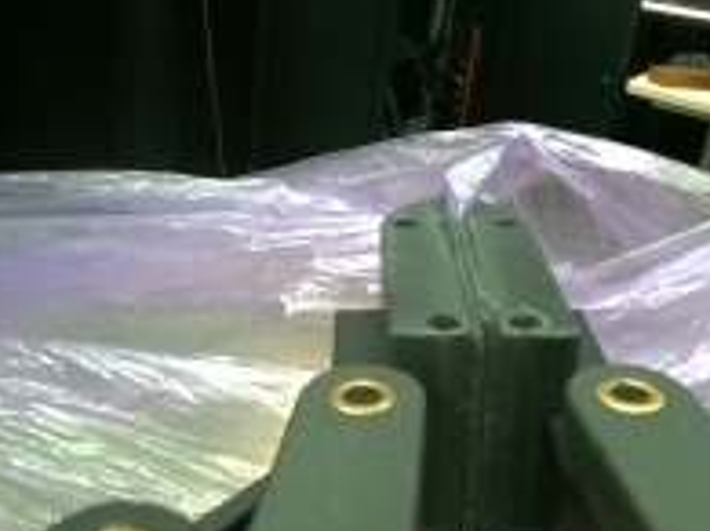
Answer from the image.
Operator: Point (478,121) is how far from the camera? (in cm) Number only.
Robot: 217.5
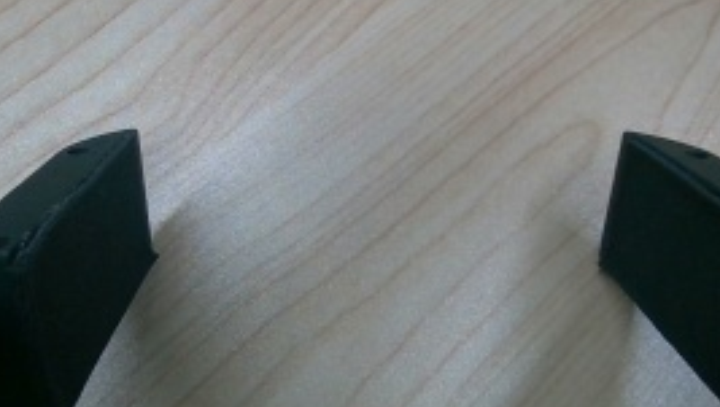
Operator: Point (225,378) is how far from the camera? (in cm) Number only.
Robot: 9.6
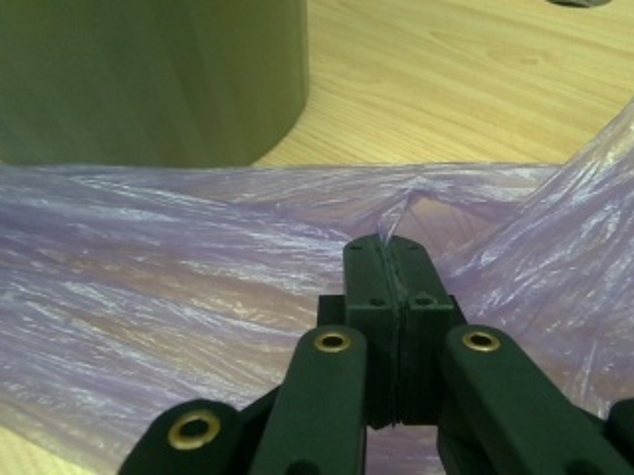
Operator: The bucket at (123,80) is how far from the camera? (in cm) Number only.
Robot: 14.6
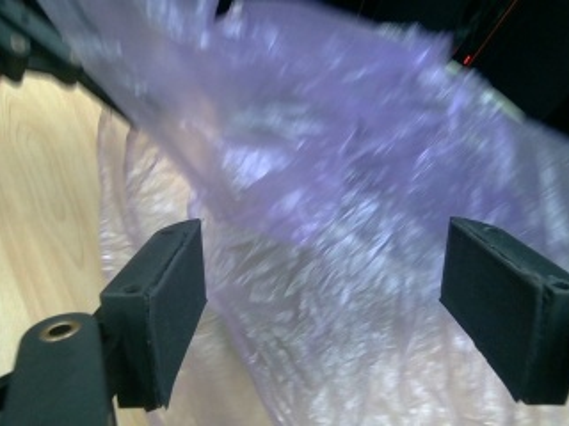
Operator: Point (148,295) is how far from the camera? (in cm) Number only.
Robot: 6.6
